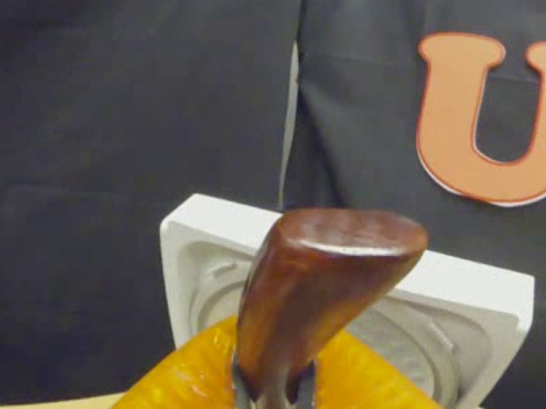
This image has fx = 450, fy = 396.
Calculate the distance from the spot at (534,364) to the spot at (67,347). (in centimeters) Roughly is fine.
94
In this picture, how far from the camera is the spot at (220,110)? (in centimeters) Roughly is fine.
81
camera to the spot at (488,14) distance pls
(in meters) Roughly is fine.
0.59
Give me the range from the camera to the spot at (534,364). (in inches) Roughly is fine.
22
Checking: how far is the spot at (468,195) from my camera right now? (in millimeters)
651
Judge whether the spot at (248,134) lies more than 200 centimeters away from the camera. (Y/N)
N.
